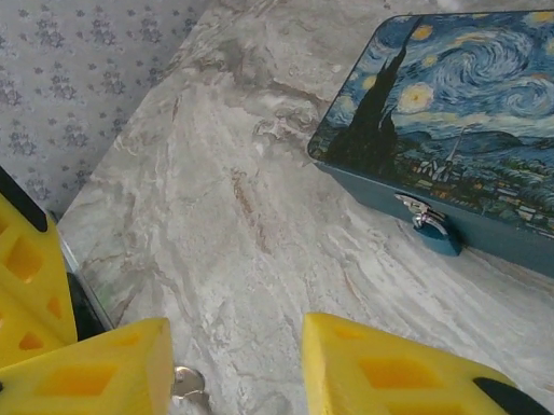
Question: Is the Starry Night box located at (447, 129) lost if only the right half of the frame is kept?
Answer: No

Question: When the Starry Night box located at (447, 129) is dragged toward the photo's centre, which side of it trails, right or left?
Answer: Right

